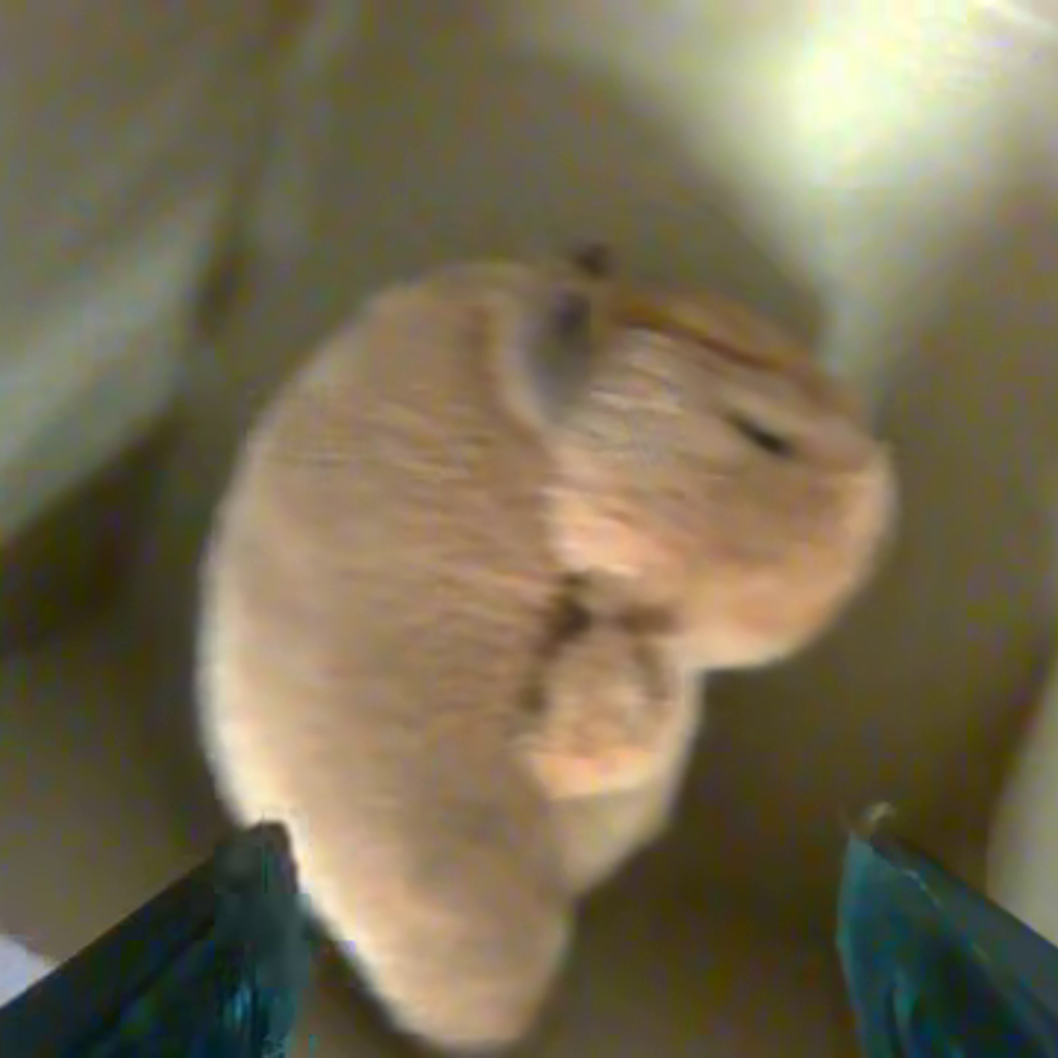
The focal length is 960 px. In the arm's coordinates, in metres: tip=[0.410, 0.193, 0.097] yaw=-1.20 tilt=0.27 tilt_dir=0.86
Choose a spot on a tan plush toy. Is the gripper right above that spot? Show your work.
Tan plush toy: pixel (504, 648)
Spot straight below the gripper: (612, 749)
Gap right in the image ~ -0.015 m
Gap up in the image ~ 0.012 m
Image right, in the arm's axes = (cos(yaw), sin(yaw)) = (cos(-1.20), sin(-1.20)) = (0.362, -0.932)
Image up, in the arm's axes = (-sin(yaw), cos(yaw)) = (0.932, 0.362)
Move = gap right * image right + gap up * image up = -0.015 * (0.362, -0.932) + 0.012 * (0.932, 0.362) = (0.006, 0.018) m
New position = tip + move = (0.410, 0.193) + (0.006, 0.018) = (0.416, 0.211) m
Length of the move = sqrt(0.006**2 + 0.018**2) = 0.019 m
Lined up (within 0.02 m)? 0.019 < 0.02, so yes
